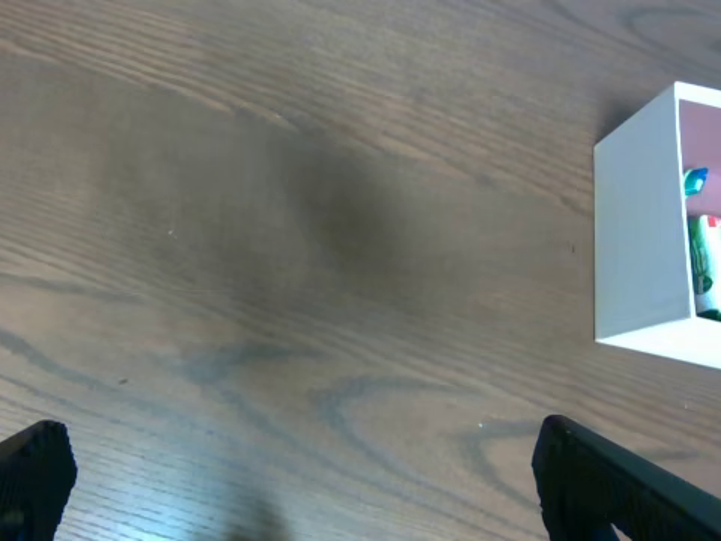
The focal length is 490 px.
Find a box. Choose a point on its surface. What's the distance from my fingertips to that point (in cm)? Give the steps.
Where the fingertips would meet: at (288, 444), depth ≈ 9.5 cm
Box: at (700, 126), depth ≈ 41.1 cm
Forward = object depth - fingertip depth = 41.1 - 9.5 = 31.6 cm
Right of the fingertips ≈ 34.7 cm
Down from the fingertips ≈ -15.7 cm
Total distance = √(forward² + right² + down²) = √(31.6² + 34.7² + (-15.7)²) = 49.5 cm
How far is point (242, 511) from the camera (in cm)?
33.2
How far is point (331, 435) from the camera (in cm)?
35.3
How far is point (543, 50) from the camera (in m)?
0.482
